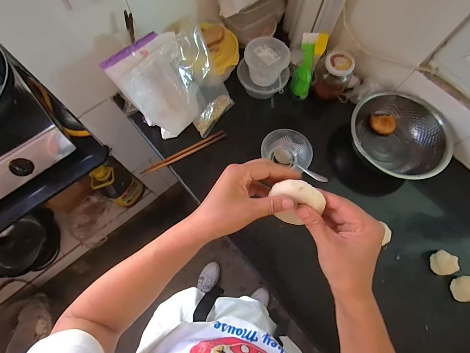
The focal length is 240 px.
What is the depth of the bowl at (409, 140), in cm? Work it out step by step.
Edges: (350, 134), (454, 134)
Real span parallel to the image plane ~ 26.5 cm
Apparent span = 454 - 350 = 104 px
Depth = focal length * real span / apparent span = 240 * 26.5 / 104 = 61.2 cm
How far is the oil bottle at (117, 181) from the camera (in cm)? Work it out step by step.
Edges: (95, 168), (136, 203)
Real span parallel to the image plane ~ 24.3 cm
Apparent span = sqrt((136 - 95)**2 + (203 - 168)**2) = 54 px
Depth = focal length * real span / apparent span = 240 * 24.3 / 54 = 108.0 cm
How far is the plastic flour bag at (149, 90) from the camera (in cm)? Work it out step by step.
Edges: (123, 48), (189, 125)
Real span parallel to the image plane ~ 22.9 cm
Apparent span = sqrt((189 - 123)**2 + (125 - 48)**2) = 101 px
Depth = focal length * real span / apparent span = 240 * 22.9 / 101 = 54.4 cm
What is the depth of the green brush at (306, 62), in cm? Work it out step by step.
Edges: (312, 33), (297, 98)
Real span parallel to the image plane ~ 17.6 cm
Apparent span = sqrt((312 - 297)**2 + (98 - 33)**2) = 67 px
Depth = focal length * real span / apparent span = 240 * 17.6 / 67 = 63.0 cm
